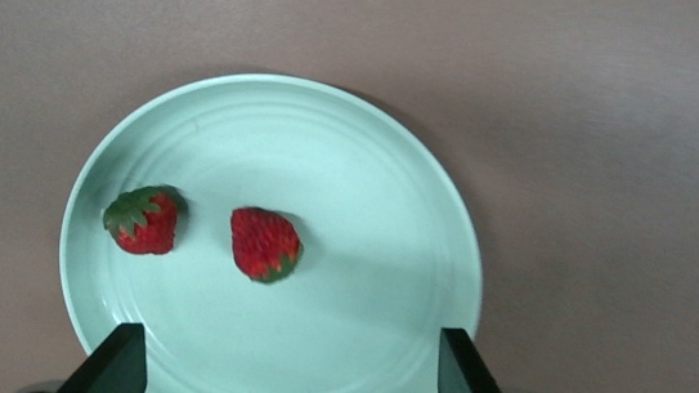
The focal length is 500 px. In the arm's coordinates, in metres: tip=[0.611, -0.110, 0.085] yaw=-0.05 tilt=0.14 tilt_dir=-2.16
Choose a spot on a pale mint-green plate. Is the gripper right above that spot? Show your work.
Pale mint-green plate: at (304, 370)
Where the gripper would land: (316, 254)
Gap right in the image ≈ -0.008 m
Gap up in the image ≈ -0.065 m
Image right, in the arm's axes = (cos(yaw), sin(yaw)) = (cos(-0.05), sin(-0.05)) = (0.999, -0.050)
Image up, in the arm's axes = (-sin(yaw), cos(yaw)) = (0.050, 0.999)
Move = gap right * image right + gap up * image up = -0.008 * (0.999, -0.050) + (-0.065) * (0.050, 0.999) = (-0.011, -0.065) m
Goal = tip + move = (0.611, -0.110) + (-0.011, -0.065) = (0.600, -0.175) m
Length of the move = sqrt((-0.011)^2 + (-0.065)^2) = 0.066 m
Lined up (within 0.02 m)? 0.066 >= 0.02, so no
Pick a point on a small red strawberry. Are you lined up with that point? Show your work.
Small red strawberry: at (267, 248)
Where the gripper would land: (316, 254)
Gap right in the image ≈ -0.019 m
Gap up in the image ≈ 0.013 m
Image right, in the arm's axes = (cos(yaw), sin(yaw)) = (cos(-0.05), sin(-0.05)) = (0.999, -0.050)
Image up, in the arm's axes = (-sin(yaw), cos(yaw)) = (0.050, 0.999)
Move = gap right * image right + gap up * image up = -0.019 * (0.999, -0.050) + 0.013 * (0.050, 0.999) = (-0.018, 0.014) m
Goal = tip + move = (0.611, -0.110) + (-0.018, 0.014) = (0.593, -0.096) m
Length of the move = sqrt((-0.018)^2 + 0.014^2) = 0.023 m
Lined up (within 0.02 m)? 0.023 >= 0.02, so no
